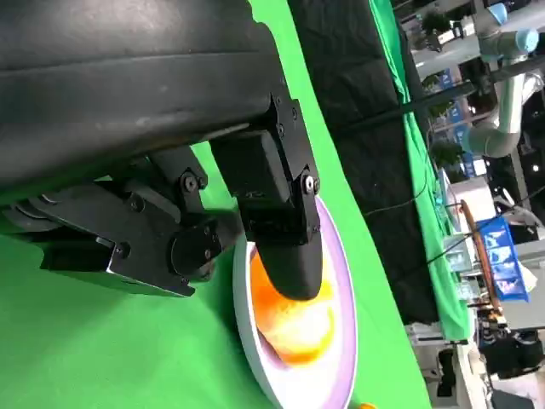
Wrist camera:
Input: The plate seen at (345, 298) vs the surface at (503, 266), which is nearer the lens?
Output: the plate seen at (345, 298)
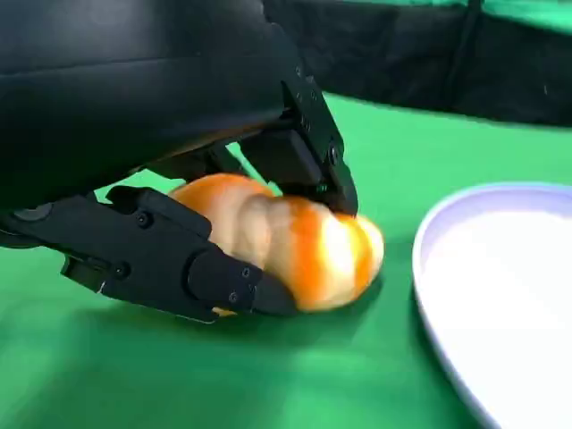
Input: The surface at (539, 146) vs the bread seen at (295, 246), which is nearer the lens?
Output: the bread seen at (295, 246)
